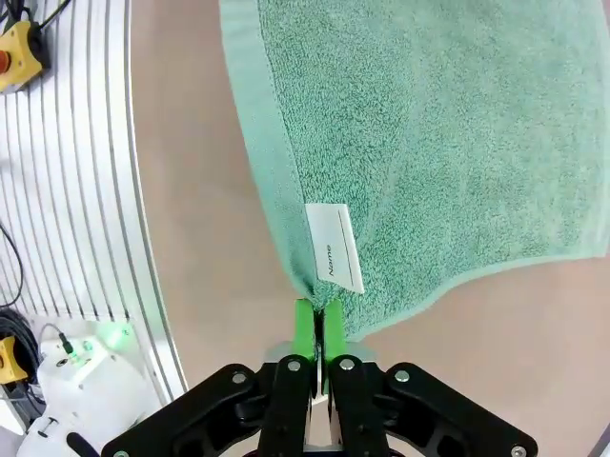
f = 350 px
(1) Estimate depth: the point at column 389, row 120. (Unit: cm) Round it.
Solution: 20 cm
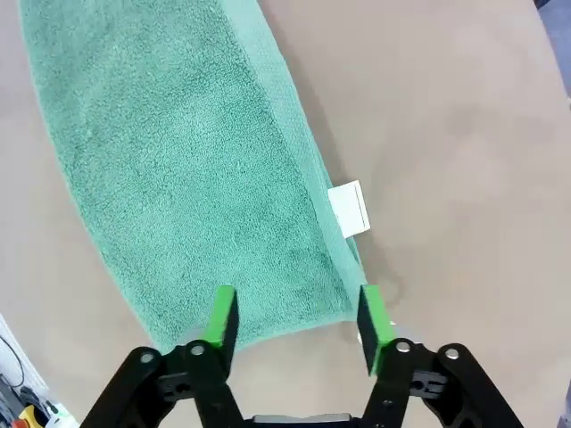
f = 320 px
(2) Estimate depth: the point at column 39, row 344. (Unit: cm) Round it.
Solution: 27 cm
